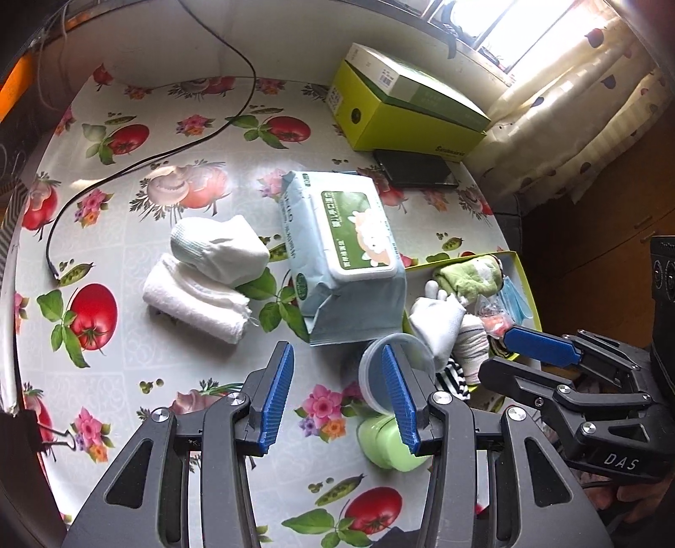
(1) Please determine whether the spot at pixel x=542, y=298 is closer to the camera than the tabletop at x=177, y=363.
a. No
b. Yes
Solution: a
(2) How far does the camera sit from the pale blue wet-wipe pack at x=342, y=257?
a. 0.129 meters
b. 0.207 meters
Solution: b
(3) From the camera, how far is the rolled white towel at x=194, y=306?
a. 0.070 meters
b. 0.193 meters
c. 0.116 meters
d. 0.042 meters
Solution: b
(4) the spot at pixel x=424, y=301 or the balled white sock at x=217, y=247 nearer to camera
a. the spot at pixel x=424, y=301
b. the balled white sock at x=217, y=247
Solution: b
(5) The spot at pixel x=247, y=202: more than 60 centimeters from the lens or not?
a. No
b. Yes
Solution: a
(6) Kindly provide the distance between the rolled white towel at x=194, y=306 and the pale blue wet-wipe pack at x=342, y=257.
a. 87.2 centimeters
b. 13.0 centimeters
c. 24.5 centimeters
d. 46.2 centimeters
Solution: b
